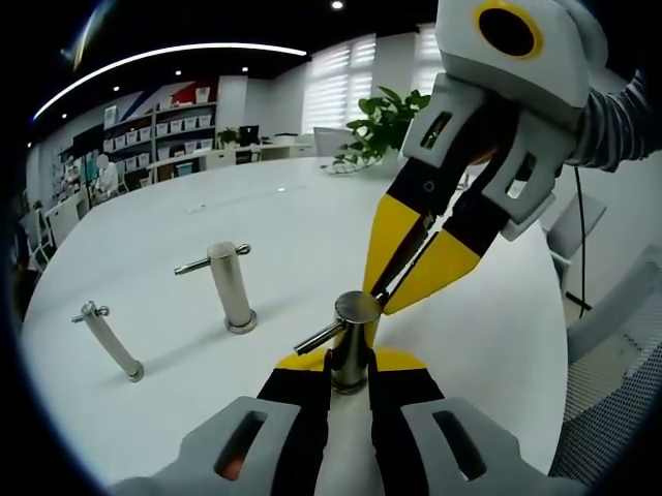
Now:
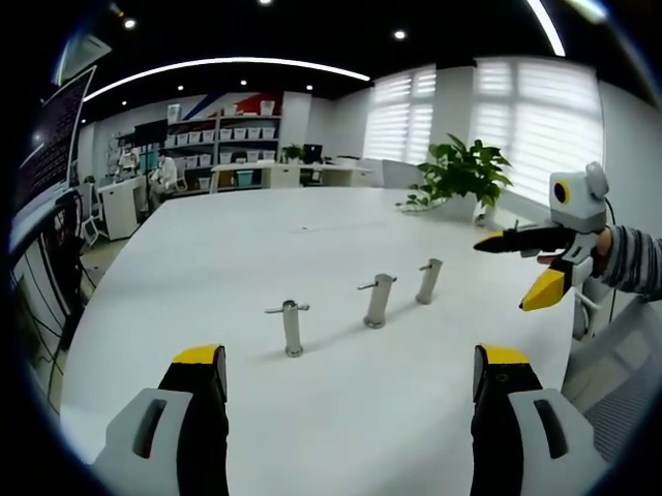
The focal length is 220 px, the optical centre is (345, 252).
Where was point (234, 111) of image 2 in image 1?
[169, 103]
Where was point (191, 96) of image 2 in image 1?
[128, 95]
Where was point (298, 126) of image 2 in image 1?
[235, 110]
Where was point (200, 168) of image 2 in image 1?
[139, 169]
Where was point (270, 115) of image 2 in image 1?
[206, 102]
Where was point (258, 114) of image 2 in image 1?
[193, 103]
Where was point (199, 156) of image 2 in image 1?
[137, 157]
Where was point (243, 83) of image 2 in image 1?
[178, 73]
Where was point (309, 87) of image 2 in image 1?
[245, 68]
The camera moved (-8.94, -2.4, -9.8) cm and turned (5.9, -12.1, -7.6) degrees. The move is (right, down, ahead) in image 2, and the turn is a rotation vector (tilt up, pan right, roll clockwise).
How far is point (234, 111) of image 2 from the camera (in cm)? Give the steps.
Same point in image 1: (169, 103)
Lens distortion: too large to triangulate
Depth ≈ 362.7 cm
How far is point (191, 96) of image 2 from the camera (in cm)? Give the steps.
Same point in image 1: (128, 95)
Lens distortion: too large to triangulate
Depth ≈ 316.4 cm
